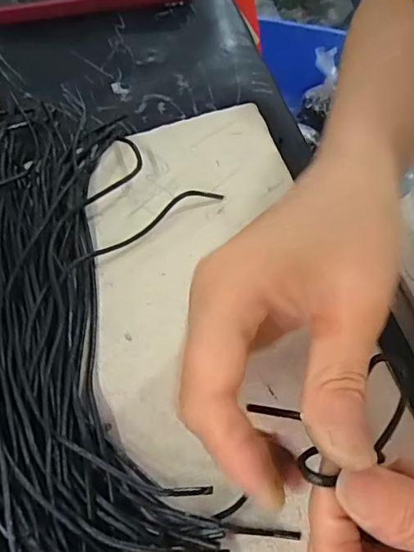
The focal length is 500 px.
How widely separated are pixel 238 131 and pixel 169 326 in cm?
13.9

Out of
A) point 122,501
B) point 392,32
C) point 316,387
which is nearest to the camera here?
point 316,387

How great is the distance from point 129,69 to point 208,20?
83mm

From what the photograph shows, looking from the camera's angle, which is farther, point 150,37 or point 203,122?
point 150,37

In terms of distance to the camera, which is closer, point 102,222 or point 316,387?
point 316,387

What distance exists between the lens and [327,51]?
1253 millimetres

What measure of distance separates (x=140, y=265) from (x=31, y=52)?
0.237 m

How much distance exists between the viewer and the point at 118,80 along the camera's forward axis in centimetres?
39.3

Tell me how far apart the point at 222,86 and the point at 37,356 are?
235 millimetres

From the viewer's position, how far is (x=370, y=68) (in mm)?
247

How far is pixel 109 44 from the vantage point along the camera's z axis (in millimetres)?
418

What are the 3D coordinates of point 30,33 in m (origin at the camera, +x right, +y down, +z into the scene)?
(-0.135, -0.193, 0.436)

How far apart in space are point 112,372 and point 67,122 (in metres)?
0.206

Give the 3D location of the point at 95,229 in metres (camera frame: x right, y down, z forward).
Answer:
(-0.061, -0.026, 0.301)

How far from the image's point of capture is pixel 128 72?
0.397 m

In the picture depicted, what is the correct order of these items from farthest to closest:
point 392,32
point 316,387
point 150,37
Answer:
point 150,37, point 392,32, point 316,387

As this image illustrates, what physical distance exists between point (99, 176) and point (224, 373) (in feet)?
0.660

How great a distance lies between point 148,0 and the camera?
0.427 meters

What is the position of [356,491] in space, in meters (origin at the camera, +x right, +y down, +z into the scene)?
(0.045, 0.065, 0.144)

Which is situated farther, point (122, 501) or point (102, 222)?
point (102, 222)

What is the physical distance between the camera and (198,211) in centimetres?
29.8

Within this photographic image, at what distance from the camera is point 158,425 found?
0.240 metres

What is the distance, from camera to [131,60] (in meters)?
0.405
